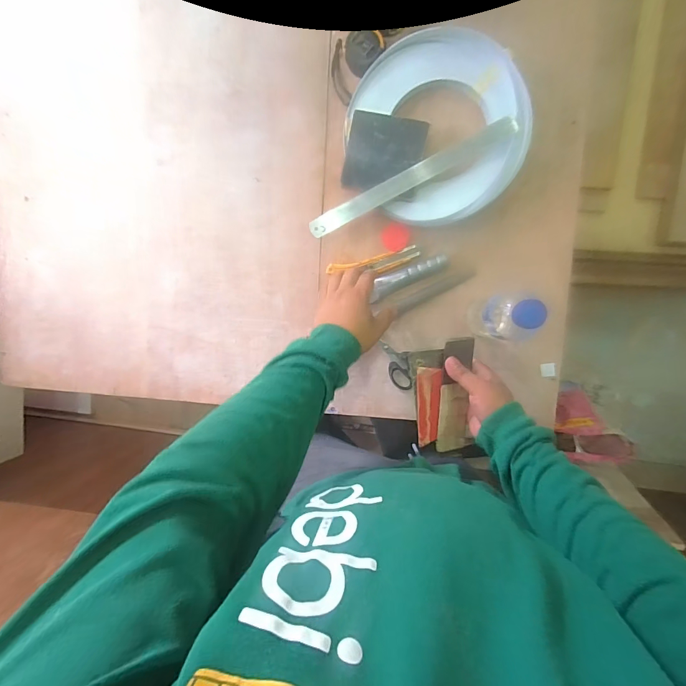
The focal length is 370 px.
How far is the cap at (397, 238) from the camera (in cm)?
57.1
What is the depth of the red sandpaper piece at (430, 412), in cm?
50.2
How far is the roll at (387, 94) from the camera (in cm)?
54.4
